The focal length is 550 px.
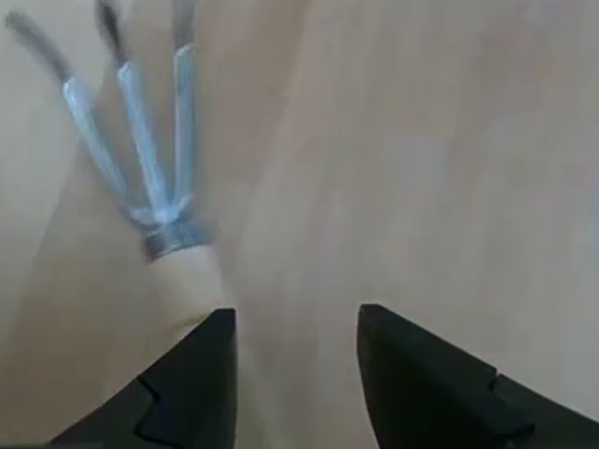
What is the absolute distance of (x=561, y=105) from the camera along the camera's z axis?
5.91 inches

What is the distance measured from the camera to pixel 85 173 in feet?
0.448

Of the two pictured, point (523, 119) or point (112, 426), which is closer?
point (112, 426)

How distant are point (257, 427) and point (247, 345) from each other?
1.9 cm

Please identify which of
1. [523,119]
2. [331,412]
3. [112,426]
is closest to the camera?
[112,426]

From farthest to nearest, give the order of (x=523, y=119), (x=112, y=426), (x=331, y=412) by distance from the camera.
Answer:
(x=523, y=119), (x=331, y=412), (x=112, y=426)

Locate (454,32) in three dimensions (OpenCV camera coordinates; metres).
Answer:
(0.041, -0.052, 0.153)

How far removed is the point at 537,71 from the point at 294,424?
0.364 ft

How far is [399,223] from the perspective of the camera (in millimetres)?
140

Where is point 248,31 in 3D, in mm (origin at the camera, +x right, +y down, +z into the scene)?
(-14, -53, 149)

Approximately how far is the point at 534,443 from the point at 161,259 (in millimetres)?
95

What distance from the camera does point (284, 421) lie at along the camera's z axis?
0.127 m

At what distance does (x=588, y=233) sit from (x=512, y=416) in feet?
0.304

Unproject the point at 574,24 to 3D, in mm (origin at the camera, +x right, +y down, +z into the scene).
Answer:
(74, -54, 156)

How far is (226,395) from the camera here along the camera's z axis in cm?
8.4

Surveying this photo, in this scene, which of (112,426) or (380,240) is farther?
(380,240)

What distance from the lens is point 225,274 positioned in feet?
0.439

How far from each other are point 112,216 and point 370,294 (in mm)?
67

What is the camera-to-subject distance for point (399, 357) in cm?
8.6

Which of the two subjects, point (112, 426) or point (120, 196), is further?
point (120, 196)

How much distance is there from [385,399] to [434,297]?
50mm

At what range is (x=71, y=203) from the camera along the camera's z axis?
135 mm

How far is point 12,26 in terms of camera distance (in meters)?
0.144
